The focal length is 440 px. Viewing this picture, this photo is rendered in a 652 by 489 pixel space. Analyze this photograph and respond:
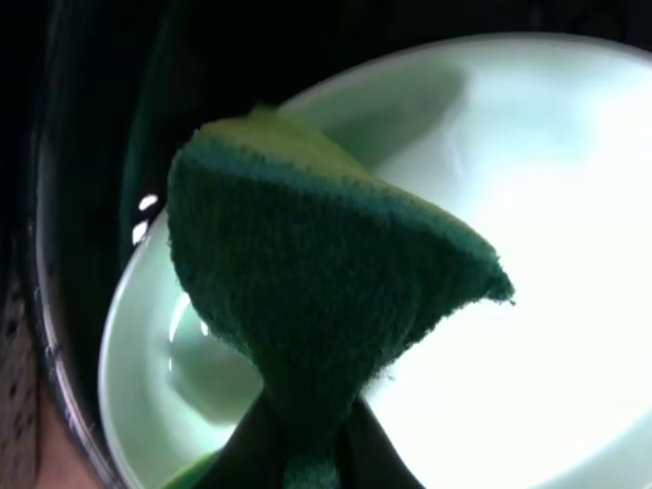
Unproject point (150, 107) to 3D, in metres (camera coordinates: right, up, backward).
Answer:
(-0.040, 0.031, -0.098)

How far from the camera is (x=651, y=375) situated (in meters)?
0.153

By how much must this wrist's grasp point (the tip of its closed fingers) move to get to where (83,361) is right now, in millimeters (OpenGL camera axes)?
(-59, 3, -17)

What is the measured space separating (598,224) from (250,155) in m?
0.108

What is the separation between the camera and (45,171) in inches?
3.80

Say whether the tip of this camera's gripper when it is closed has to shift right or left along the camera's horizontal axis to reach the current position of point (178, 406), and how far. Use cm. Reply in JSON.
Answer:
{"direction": "left", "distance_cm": 4.0}

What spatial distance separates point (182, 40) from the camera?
9.3 cm

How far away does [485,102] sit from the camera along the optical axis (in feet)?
0.344

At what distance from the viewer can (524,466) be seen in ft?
0.545

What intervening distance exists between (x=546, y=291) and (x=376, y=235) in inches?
3.44

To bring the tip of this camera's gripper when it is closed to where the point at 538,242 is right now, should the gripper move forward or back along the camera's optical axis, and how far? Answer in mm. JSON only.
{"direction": "forward", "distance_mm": 36}

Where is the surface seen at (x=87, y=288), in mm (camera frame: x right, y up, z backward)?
(-59, -11, -107)

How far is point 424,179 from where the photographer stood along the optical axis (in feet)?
0.374

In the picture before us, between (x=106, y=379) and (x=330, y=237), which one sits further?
(x=106, y=379)

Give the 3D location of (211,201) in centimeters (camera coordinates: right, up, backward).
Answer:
(-2.1, 0.8, -7.9)

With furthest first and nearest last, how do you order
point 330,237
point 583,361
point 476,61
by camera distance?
point 583,361 → point 476,61 → point 330,237

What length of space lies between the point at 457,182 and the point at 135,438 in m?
0.112

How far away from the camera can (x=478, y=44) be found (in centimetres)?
9.3

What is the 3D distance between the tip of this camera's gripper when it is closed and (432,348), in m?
0.059

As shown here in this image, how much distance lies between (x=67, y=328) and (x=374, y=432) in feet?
0.271

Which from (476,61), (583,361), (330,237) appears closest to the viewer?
(330,237)

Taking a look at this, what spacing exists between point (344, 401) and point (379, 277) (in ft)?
0.075

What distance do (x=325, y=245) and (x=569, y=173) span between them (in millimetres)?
83

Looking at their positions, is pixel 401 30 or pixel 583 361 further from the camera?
pixel 583 361

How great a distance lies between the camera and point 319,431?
0.082m

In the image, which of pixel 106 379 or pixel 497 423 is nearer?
pixel 106 379

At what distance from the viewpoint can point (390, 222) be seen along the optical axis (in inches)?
3.01
